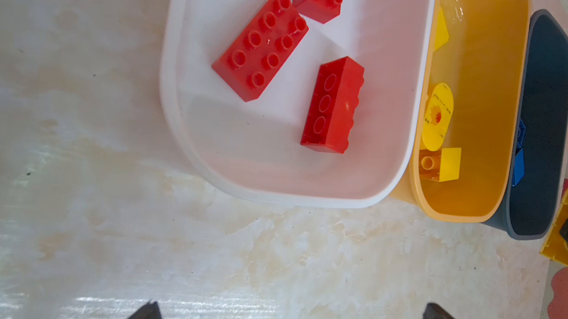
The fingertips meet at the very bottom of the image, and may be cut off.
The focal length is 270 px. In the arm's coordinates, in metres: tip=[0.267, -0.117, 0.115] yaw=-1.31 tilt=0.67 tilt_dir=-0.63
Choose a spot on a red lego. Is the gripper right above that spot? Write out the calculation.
Red lego: at (249, 63)
Going straight down, the gripper lands at: (206, 234)
Error right in the image ≈ 0.023 m
Error up in the image ≈ 0.105 m
Image right, in the arm's axes = (cos(yaw), sin(yaw)) = (cos(-1.31), sin(-1.31)) = (0.258, -0.966)
Image up, in the arm's axes = (-sin(yaw), cos(yaw)) = (0.966, 0.258)
Move = error right × image right + error up × image up = 0.023 × (0.258, -0.966) + 0.105 × (0.966, 0.258) = (0.107, 0.005) m
Goal = tip + move = (0.267, -0.117) + (0.107, 0.005) = (0.374, -0.112) m
Distance to move = √(0.107² + 0.005²) = 0.107 m
Lined up (within 0.02 m)? 0.107 ≥ 0.02, so no
